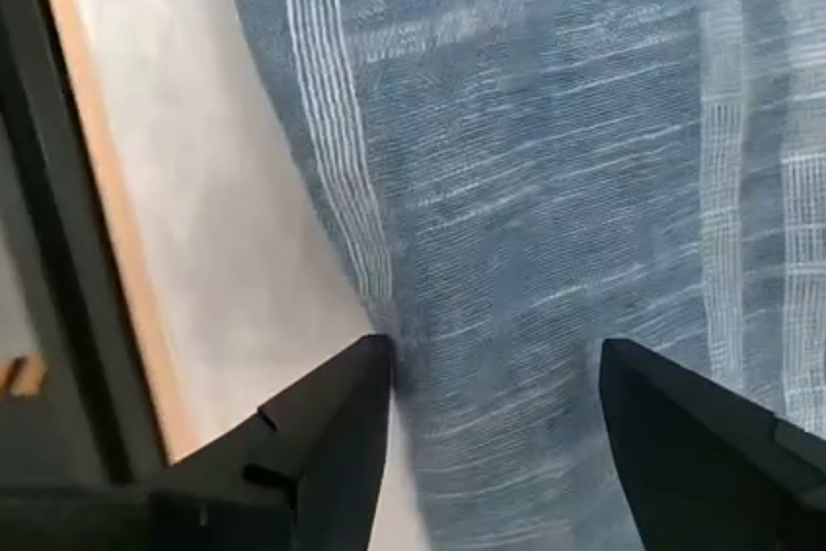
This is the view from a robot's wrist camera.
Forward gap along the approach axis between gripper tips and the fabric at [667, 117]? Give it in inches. 1.0
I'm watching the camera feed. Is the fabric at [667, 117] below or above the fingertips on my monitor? above
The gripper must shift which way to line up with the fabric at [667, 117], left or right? right
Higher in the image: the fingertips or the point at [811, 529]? the fingertips
